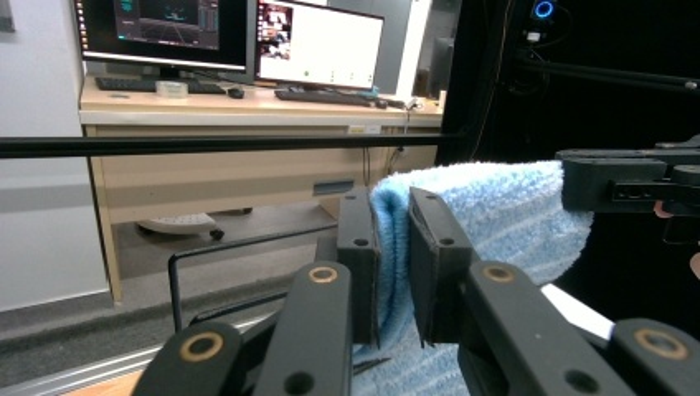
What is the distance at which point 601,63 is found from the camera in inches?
47.36

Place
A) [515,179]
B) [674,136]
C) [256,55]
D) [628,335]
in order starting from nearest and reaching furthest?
[628,335], [515,179], [674,136], [256,55]

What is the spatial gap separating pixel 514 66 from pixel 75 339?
6.011ft

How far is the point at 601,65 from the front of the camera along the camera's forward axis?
120.3 cm

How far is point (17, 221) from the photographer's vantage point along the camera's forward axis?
104.6cm

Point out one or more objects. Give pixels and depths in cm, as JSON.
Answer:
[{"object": "blue towel", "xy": [496, 215], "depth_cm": 14.1}]

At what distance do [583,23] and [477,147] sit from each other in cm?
54.5

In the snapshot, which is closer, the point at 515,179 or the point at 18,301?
the point at 515,179

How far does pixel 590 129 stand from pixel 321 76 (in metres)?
1.154

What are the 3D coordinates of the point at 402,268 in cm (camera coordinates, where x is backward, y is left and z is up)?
(-9.5, -1.4, -1.8)

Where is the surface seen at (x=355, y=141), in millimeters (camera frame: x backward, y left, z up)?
(-1229, -18, 196)

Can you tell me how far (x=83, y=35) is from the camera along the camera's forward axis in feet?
4.183

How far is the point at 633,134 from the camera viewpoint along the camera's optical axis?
115.2 centimetres

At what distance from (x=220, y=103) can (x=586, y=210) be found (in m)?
1.323

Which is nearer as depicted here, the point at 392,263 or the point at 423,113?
the point at 392,263

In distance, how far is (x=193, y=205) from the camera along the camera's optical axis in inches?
53.30

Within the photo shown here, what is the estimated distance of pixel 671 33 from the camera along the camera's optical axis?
3.420 ft

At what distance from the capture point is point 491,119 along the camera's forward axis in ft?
4.774
